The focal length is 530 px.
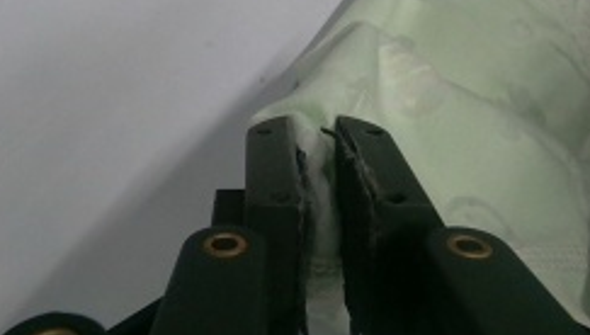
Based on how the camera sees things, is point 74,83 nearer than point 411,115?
No

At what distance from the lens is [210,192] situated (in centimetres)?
14.6

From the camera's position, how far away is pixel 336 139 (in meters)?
0.092

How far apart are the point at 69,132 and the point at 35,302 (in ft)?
0.147

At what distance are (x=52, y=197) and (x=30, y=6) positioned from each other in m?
0.063

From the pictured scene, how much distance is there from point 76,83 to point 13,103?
17 millimetres

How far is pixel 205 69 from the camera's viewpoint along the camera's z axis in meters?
0.160

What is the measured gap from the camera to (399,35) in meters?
0.176

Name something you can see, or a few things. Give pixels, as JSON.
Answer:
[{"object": "pale green cloth", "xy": [503, 103]}]

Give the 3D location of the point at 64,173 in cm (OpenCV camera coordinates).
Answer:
(-6.1, 0.2, 13.6)

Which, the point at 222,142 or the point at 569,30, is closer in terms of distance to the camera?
the point at 222,142

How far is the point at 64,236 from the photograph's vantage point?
131 millimetres

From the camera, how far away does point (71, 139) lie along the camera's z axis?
14.0 centimetres

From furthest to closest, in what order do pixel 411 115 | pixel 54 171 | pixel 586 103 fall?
pixel 586 103 > pixel 54 171 > pixel 411 115

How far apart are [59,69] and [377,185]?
0.361 feet

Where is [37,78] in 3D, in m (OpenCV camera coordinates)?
(-0.073, -0.025, 0.144)

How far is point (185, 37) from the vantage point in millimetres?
162

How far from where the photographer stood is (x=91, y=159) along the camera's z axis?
0.459 ft
